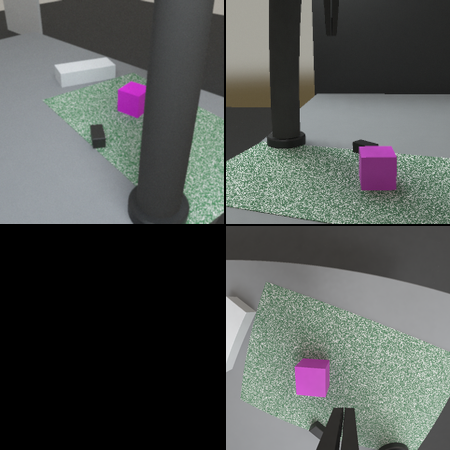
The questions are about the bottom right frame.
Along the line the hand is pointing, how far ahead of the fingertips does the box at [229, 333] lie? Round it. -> 20 centimeters from the fingertips.
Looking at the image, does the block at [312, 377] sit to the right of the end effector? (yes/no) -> No.
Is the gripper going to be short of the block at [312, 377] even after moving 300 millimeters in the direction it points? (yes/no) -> No.
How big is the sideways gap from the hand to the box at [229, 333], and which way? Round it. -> About 26 centimeters to the left, I think.
